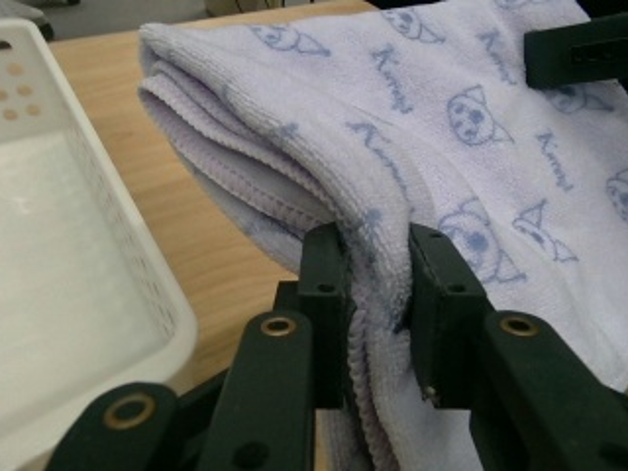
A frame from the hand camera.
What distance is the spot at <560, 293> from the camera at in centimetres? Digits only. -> 13.7
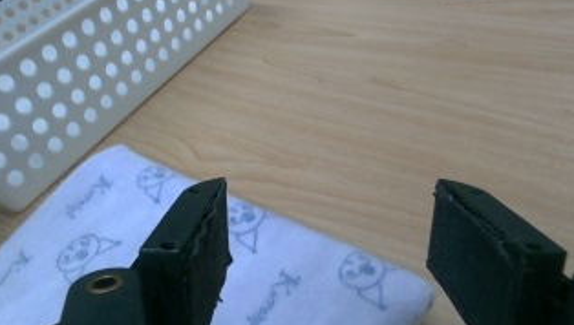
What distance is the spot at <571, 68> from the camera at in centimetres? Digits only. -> 24.6
